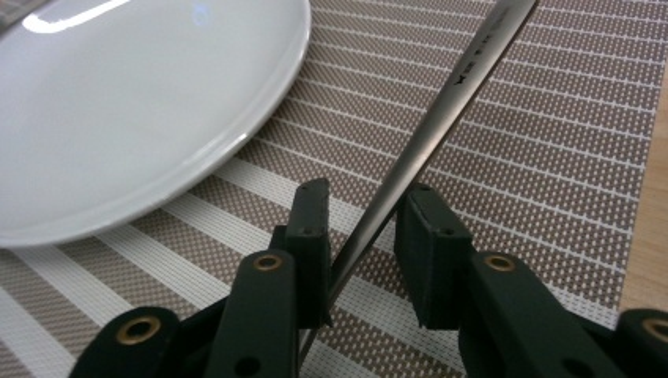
What's the distance from my viewpoint to the steel utensil handle at pixel (441,118)?
[A] 81 mm
[B] 137 mm
A
What's the z-distance of the striped placemat at pixel (553,128) from the camera?
[A] 426 mm
[B] 125 mm
[C] 230 mm
B
The white plate at pixel (118,103) from the striped placemat at pixel (553,128), distance?
[A] 201 mm
[B] 97 mm
[C] 140 mm
A
From where this photo was taken, how far away is the white plate at pixel (118,103)?
[A] 286 mm
[B] 178 mm
B
how far away is the point at (92,304) from the camera in this shot
[A] 125 mm
[B] 64 mm
[C] 17 mm
[D] 33 mm
A
What's nearer the camera in this picture, the point at (604,213) or the point at (169,226)?
[A] the point at (604,213)
[B] the point at (169,226)
A
